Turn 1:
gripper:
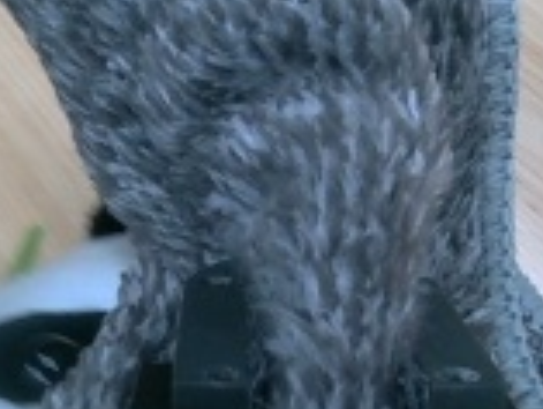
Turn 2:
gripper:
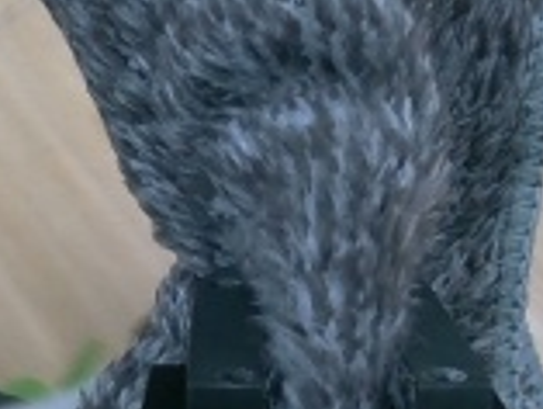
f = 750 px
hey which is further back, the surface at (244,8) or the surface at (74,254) Probably the surface at (74,254).
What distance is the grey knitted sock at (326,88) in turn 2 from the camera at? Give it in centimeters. Depth: 8.6 cm.
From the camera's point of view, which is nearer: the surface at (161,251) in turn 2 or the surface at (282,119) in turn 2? I'd say the surface at (282,119) in turn 2.
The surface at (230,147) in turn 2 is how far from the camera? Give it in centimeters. Estimated at 8.9 cm.
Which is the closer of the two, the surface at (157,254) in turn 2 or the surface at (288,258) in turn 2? Going with the surface at (288,258) in turn 2.
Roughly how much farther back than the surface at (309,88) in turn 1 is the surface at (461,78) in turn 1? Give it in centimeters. By about 2.6 cm.
